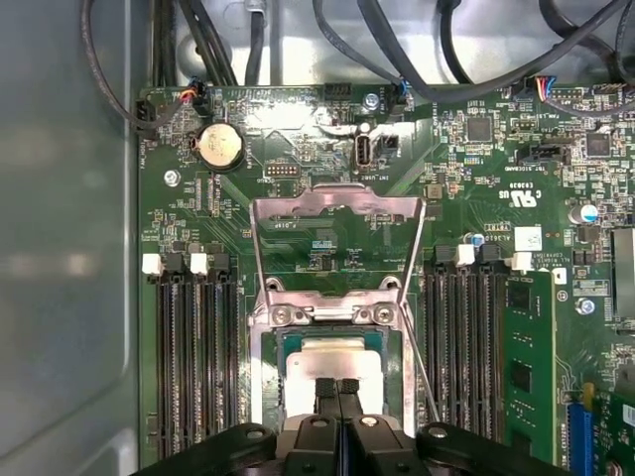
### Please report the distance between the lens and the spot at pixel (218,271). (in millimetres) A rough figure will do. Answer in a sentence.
In this image, the depth of the spot at pixel (218,271) is roughly 169 mm.

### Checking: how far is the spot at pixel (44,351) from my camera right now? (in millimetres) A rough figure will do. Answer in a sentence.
The spot at pixel (44,351) sits 123 mm from the camera.

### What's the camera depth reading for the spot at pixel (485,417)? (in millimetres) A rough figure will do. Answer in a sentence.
The spot at pixel (485,417) has a depth from the camera of 180 mm.

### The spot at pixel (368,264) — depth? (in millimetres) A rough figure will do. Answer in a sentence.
The estimated depth of the spot at pixel (368,264) from the camera is 185 mm.

